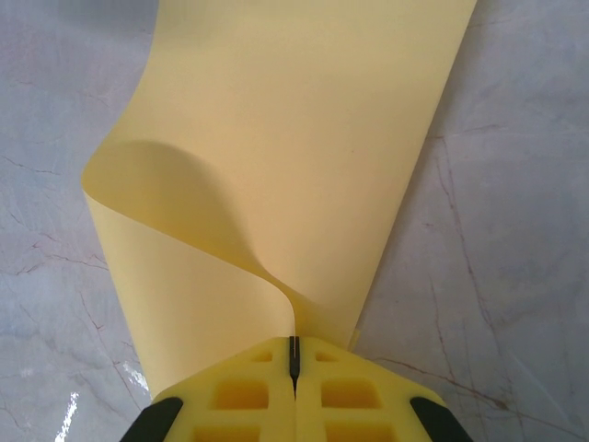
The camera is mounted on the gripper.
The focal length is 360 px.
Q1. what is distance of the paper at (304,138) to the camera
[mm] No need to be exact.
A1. 92mm

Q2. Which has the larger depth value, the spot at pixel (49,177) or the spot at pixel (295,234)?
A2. The spot at pixel (49,177)

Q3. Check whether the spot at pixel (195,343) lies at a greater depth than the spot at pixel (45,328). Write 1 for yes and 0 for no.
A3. 0

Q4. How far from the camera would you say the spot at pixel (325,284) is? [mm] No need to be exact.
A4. 91mm

